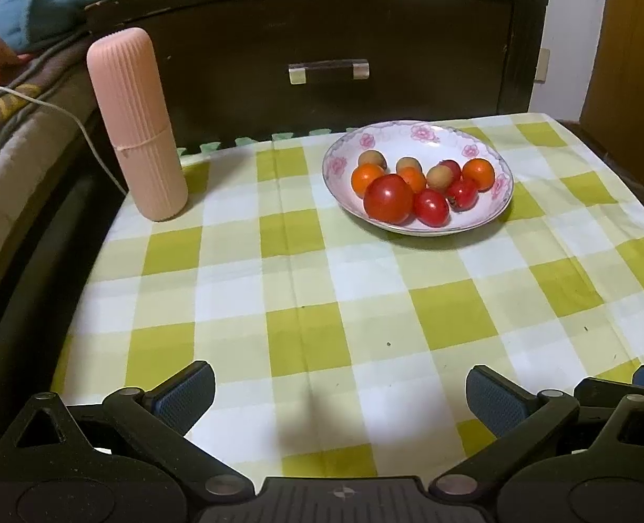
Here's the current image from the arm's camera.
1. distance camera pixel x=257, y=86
16.4 in.
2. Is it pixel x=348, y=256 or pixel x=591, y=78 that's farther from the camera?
Pixel x=591, y=78.
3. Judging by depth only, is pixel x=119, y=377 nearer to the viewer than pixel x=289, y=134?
Yes.
